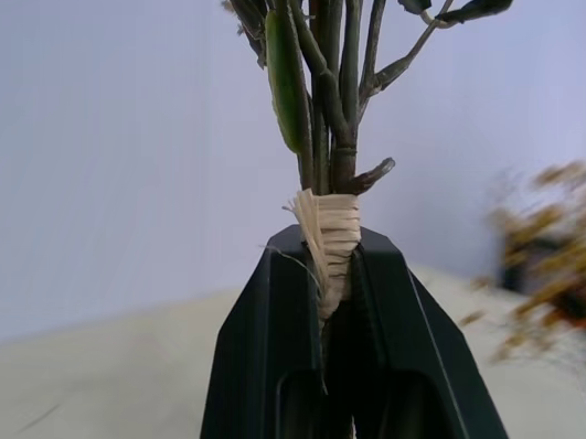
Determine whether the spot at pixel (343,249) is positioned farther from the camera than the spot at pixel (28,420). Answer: no
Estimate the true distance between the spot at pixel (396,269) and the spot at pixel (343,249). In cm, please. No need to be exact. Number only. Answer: 1
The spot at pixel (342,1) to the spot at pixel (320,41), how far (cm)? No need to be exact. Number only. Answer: 1
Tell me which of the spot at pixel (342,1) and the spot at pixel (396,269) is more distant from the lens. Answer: spot at pixel (342,1)
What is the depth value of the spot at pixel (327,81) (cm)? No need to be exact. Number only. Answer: 9
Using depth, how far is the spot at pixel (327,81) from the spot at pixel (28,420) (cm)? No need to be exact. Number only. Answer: 48
